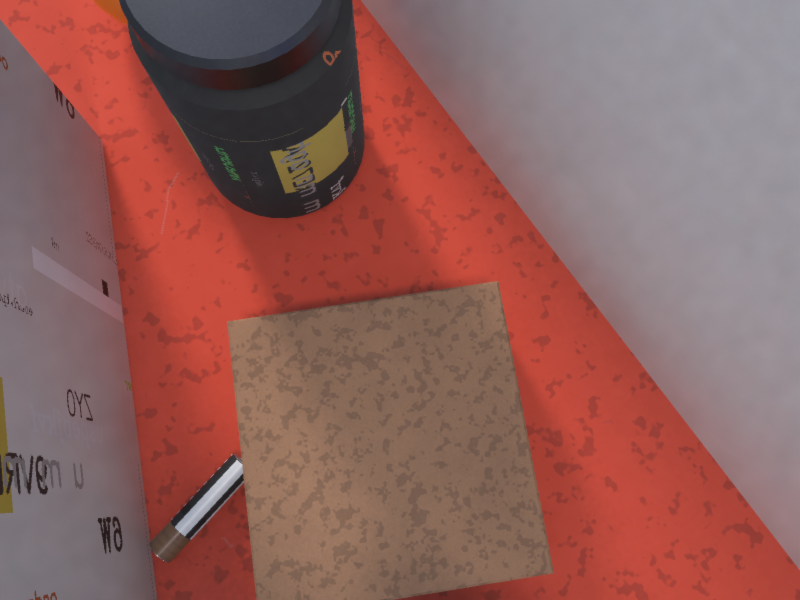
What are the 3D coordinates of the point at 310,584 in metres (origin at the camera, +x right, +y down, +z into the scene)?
(-0.029, 0.093, 0.258)

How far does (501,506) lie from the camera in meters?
0.26

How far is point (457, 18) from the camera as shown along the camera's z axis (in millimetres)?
273

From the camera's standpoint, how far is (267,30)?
21.3 cm

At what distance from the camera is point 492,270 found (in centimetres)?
32.2

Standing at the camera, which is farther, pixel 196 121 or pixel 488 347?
pixel 488 347

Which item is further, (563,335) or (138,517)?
(563,335)

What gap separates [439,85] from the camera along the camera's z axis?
0.33 meters

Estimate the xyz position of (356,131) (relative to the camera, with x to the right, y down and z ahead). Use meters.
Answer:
(-0.016, -0.063, 0.296)

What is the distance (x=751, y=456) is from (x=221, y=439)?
19.3 centimetres

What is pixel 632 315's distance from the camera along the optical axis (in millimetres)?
292

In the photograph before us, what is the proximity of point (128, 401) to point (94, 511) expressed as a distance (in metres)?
0.06

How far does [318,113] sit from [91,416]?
0.12 metres

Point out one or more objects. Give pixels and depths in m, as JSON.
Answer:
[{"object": "battery", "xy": [199, 510], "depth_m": 0.289}]

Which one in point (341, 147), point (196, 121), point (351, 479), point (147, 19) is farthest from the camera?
point (341, 147)

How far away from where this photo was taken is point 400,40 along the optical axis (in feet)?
1.10

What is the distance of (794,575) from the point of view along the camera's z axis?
0.967 feet

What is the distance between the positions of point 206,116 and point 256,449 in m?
0.11
